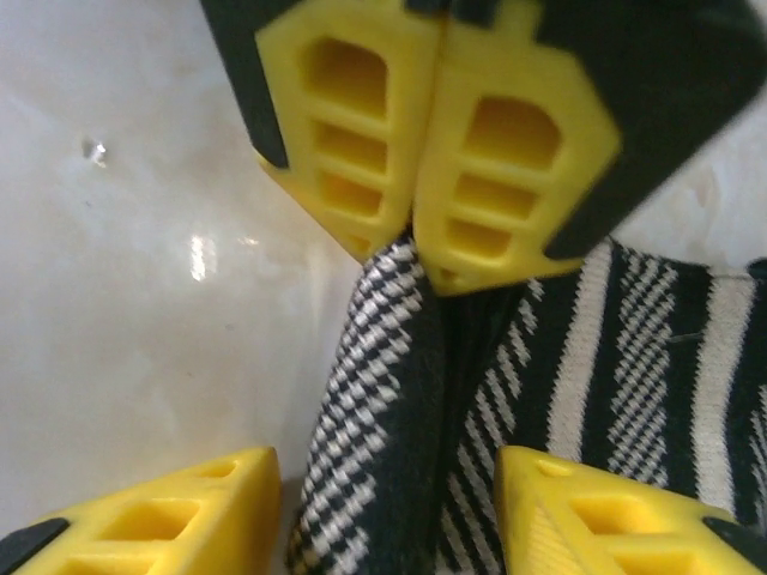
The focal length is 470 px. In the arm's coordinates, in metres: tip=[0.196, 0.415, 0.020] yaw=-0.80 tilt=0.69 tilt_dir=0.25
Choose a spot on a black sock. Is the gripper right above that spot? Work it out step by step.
Black sock: at (479, 395)
Spot straight below the gripper: (386, 470)
Offset right in the image ≈ 0.025 m
Offset up in the image ≈ 0.013 m
Image right, in the arm's axes = (cos(yaw), sin(yaw)) = (cos(-0.80), sin(-0.80)) = (0.697, -0.717)
Image up, in the arm's axes = (-sin(yaw), cos(yaw)) = (0.717, 0.697)
Move = offset right × image right + offset up × image up = 0.025 × (0.697, -0.717) + 0.013 × (0.717, 0.697) = (0.027, -0.009) m
Target = tip + move = (0.196, 0.415) + (0.027, -0.009) = (0.223, 0.406) m
Length of the move = √(0.027² + (-0.009)²) = 0.028 m
Lined up (within 0.02 m)? 0.028 ≥ 0.02, so no
